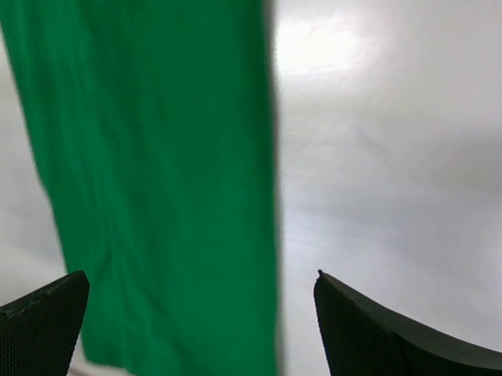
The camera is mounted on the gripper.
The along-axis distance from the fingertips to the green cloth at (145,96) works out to 13 cm.
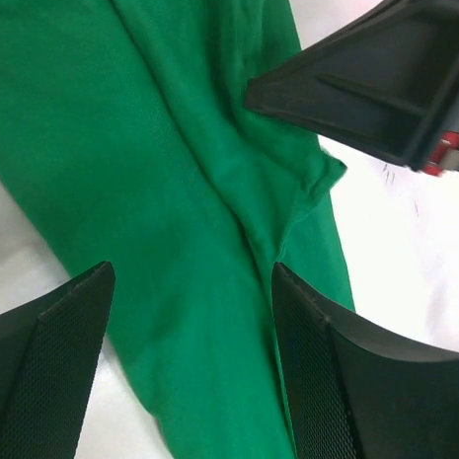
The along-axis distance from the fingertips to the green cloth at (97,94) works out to 7 cm.
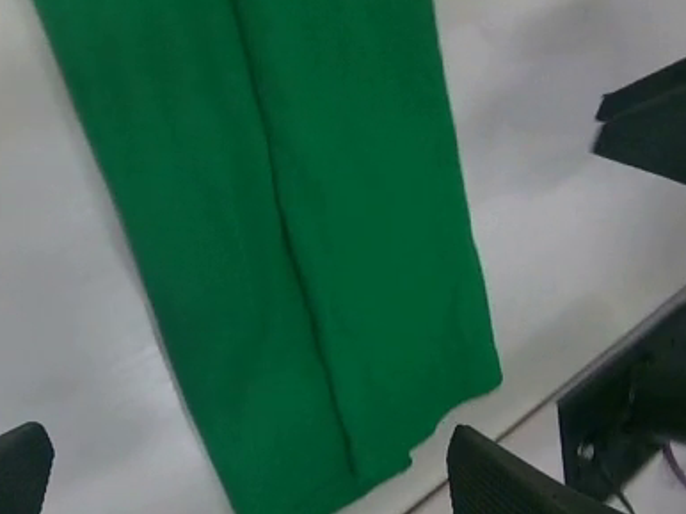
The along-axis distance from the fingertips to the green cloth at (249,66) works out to 20 cm.
